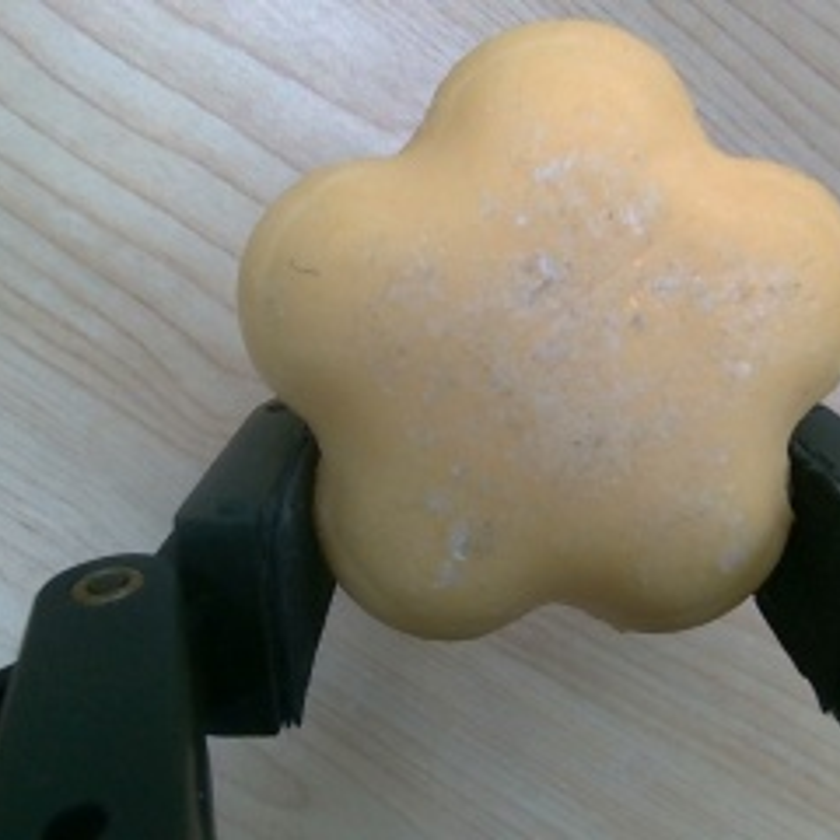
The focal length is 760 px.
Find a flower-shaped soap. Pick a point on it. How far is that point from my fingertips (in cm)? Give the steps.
Where the fingertips would meet: pixel (552, 463), depth ≈ 11.2 cm
Flower-shaped soap: pixel (558, 295), depth ≈ 6.4 cm
Forward = object depth - fingertip depth = 6.4 - 11.2 = -4.8 cm
Right of the fingertips ≈ -0.3 cm
Down from the fingertips ≈ -1.7 cm
Straight-line distance = sqrt(forward^2 + right^2 + down^2) = sqrt((-4.8)^2 + (-0.3)^2 + (-1.7)^2) = 5.1 cm
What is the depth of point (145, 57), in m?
0.128
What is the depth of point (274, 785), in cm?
15.4
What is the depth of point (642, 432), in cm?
6.6
